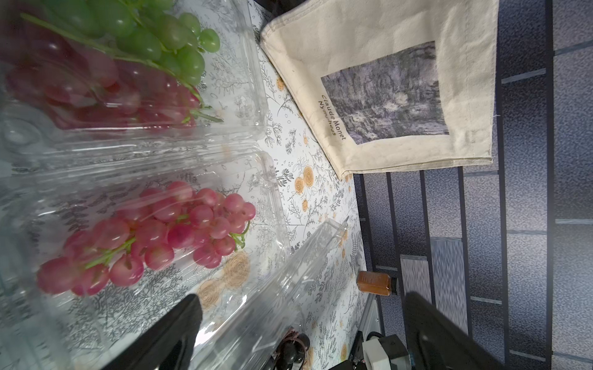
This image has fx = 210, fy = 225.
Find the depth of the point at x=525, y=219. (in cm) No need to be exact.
52 centimetres.

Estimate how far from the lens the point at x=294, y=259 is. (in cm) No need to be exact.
35 centimetres.

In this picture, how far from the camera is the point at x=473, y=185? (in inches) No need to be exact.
22 inches.

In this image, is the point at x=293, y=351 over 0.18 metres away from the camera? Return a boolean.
True

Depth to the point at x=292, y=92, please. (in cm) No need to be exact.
36 centimetres.

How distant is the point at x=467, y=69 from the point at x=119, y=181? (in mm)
362 millimetres.

